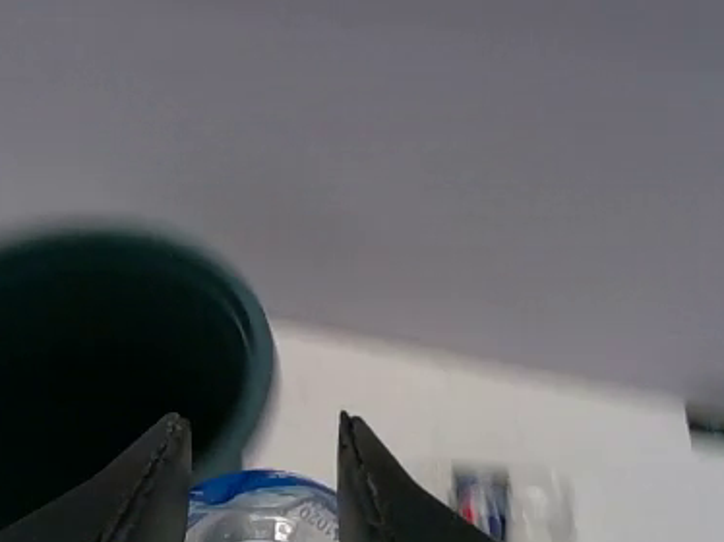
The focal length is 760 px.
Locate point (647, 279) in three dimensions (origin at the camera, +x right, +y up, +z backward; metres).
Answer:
(0.225, -0.008, -0.622)

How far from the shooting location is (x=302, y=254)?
0.68 m

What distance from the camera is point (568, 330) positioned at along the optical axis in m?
0.67

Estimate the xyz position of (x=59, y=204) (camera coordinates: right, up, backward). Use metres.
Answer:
(-0.283, 0.062, -0.694)

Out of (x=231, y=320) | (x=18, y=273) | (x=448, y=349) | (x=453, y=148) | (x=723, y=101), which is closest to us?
(x=231, y=320)

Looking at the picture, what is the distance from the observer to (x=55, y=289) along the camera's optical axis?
1.518 ft

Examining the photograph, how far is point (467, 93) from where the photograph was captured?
1.800ft

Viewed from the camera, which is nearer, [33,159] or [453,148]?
[453,148]

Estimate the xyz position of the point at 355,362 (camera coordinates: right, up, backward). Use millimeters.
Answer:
(-7, -82, -669)

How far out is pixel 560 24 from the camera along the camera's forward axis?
506 millimetres

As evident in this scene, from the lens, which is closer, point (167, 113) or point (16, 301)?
point (16, 301)

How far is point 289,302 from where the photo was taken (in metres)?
0.72

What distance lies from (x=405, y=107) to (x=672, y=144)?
0.603ft

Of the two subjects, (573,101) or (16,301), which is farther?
(573,101)

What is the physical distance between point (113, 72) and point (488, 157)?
0.29 m

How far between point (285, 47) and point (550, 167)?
209 mm

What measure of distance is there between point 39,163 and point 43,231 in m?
0.25

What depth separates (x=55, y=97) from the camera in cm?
61.7

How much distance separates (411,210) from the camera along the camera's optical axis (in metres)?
0.62

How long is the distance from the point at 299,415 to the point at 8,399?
23.6cm

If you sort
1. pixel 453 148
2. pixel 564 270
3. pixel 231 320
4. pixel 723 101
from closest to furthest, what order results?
pixel 231 320 < pixel 723 101 < pixel 453 148 < pixel 564 270

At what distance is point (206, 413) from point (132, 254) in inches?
4.37

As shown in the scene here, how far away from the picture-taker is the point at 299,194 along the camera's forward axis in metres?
0.63
